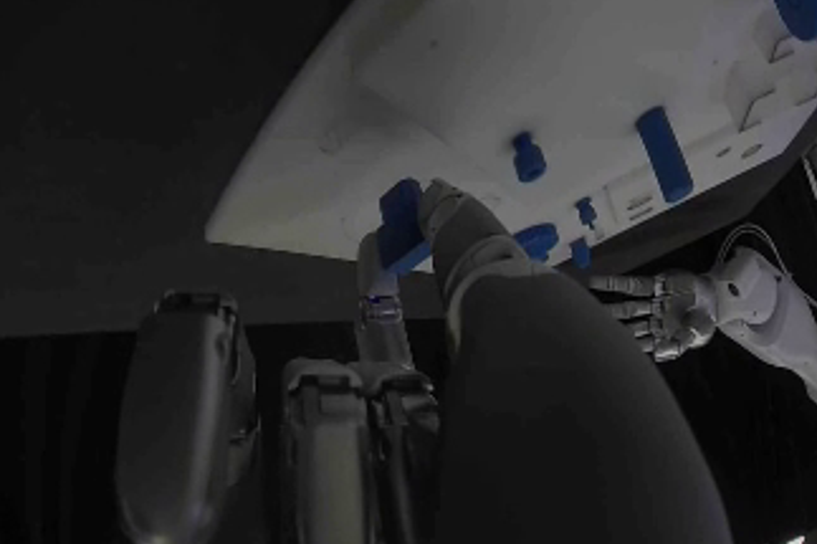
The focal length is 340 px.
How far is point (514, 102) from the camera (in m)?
0.115
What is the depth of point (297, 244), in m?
0.182
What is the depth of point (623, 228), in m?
0.379
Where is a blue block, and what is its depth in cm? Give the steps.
Pixel: (663, 153)
Opposite edges: (649, 113), (682, 197)
Span in pixels = sqrt((682 - 649)^2 + (197 - 113)^2) = 90 px
Physical span ≈ 3.7 cm
Distance = focal length * physical span / span in pixels = 340 * 3.7 / 90 = 14.0 cm
